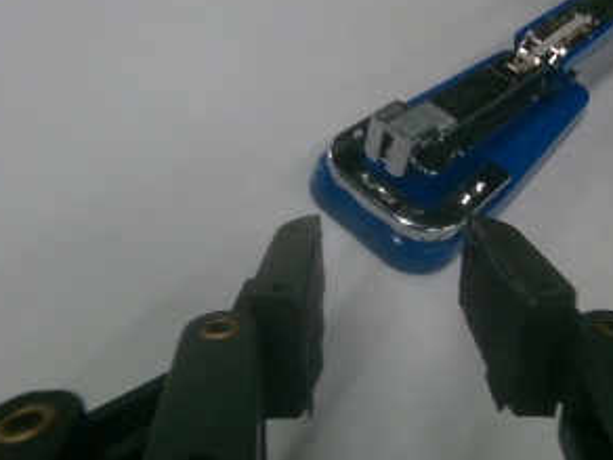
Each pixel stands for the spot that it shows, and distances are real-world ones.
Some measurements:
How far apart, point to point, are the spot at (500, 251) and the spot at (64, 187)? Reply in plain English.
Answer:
My estimate is 14.2 cm.
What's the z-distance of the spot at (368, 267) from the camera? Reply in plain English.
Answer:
It's 14.6 cm away.
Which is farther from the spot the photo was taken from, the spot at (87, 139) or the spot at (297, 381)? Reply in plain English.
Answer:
It would be the spot at (87, 139).
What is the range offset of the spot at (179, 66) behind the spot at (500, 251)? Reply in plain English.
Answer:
Roughly 12.1 cm.
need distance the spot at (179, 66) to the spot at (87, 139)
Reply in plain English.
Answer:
About 5.4 cm.
